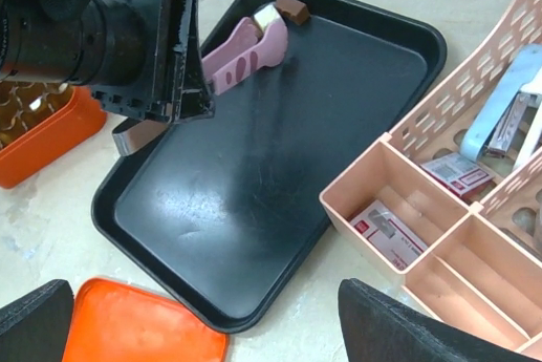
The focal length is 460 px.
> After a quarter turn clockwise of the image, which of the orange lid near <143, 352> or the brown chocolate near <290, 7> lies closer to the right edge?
the brown chocolate
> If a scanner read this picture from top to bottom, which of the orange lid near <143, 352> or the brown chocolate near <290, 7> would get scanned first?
the brown chocolate
